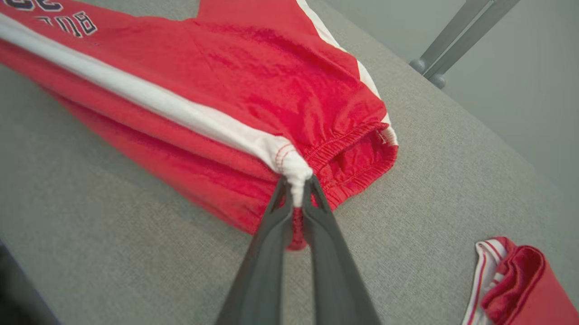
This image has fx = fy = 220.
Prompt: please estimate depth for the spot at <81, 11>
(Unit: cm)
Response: Approx. 17 centimetres

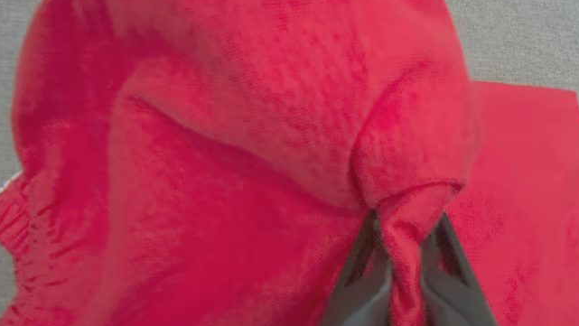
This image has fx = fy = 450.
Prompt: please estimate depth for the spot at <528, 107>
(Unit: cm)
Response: Approx. 24 centimetres

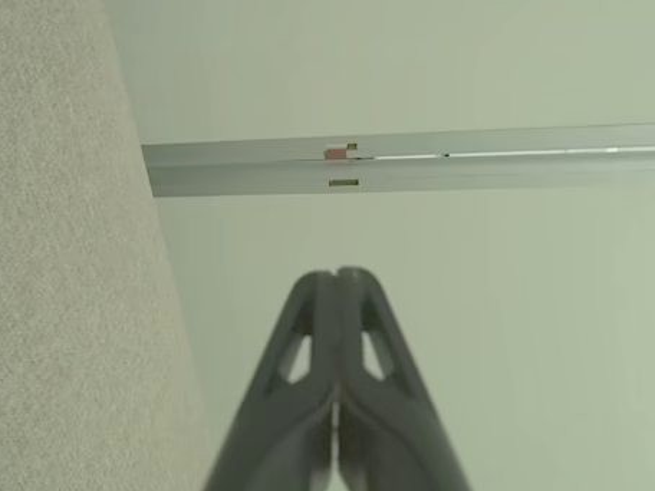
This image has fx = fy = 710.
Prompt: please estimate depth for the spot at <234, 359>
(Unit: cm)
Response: Approx. 95 centimetres

